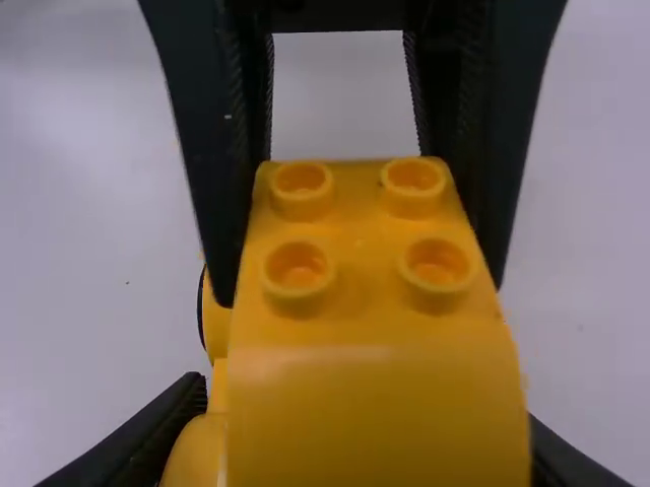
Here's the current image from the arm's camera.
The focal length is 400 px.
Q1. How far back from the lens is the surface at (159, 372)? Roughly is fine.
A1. 11 cm

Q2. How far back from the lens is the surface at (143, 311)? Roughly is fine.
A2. 12 cm

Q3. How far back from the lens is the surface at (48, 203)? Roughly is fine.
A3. 16 cm

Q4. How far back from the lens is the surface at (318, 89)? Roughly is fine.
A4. 20 cm

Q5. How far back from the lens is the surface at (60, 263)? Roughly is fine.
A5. 14 cm

